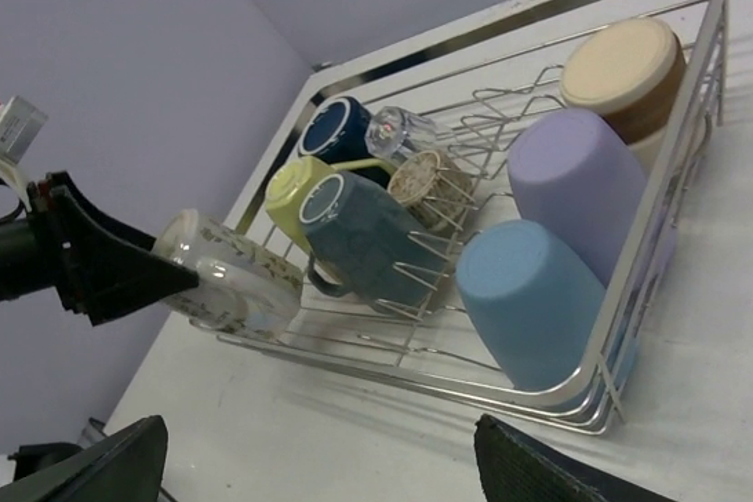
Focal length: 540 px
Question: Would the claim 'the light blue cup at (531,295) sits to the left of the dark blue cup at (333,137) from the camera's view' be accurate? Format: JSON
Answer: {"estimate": "no"}

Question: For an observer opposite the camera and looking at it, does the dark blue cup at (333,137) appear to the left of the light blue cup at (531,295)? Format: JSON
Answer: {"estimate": "no"}

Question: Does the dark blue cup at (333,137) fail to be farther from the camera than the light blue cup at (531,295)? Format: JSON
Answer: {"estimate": "no"}

